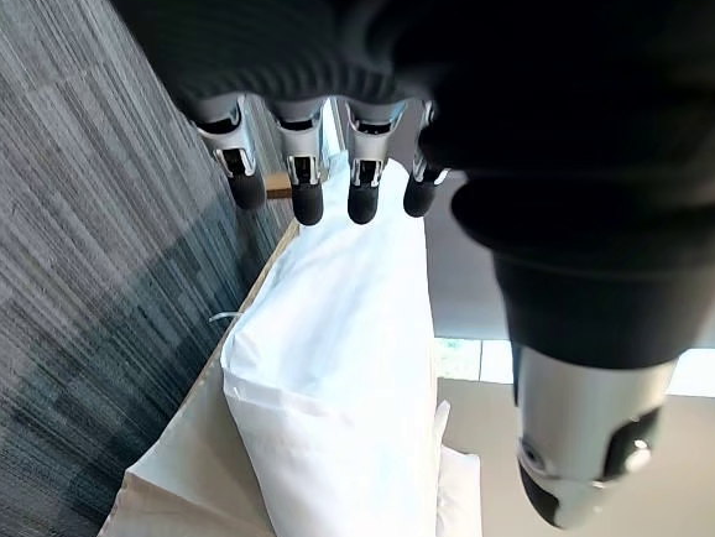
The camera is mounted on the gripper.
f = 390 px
In this picture, how far from the camera is point (162,530)? In cm, please. Return JSON.

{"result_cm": 42.5}

In this picture, how far from the camera is point (168,275)? In cm, please. Return JSON.

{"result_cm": 85.9}

In this picture, how far from the camera is point (218,56)? In cm, please. Return JSON.

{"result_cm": 7.1}

In this picture, how far from the camera is point (343,45)? In cm, please. Return JSON.

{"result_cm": 6.2}

In this picture, how far from the camera is point (104,253)? In cm, please. Return JSON.

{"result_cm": 71.6}

